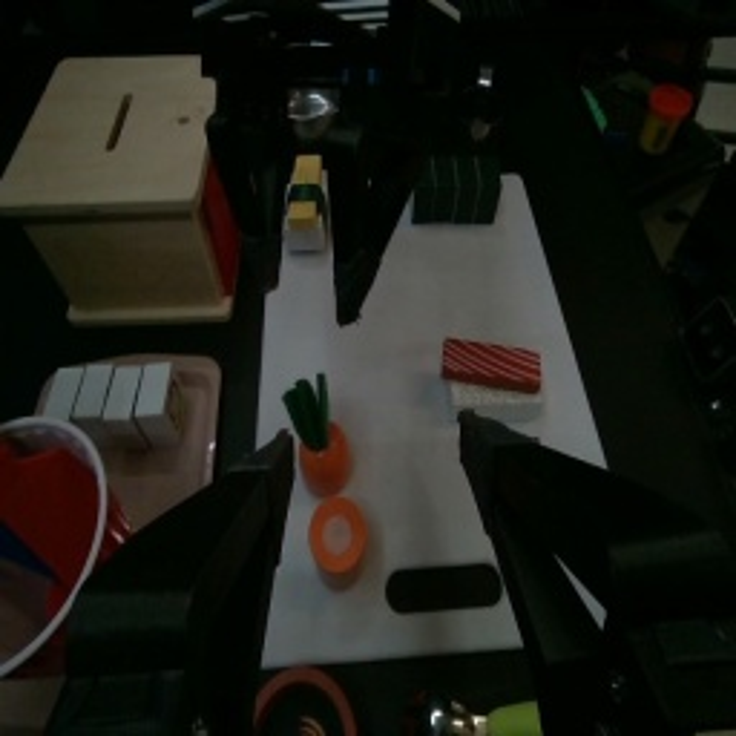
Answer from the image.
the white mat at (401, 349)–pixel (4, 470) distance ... 0.279 m
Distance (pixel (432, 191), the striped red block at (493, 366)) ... 0.165 m
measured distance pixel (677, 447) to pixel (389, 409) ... 0.233 m
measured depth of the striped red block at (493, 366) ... 0.346 m
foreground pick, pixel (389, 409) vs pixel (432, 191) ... pixel (389, 409)
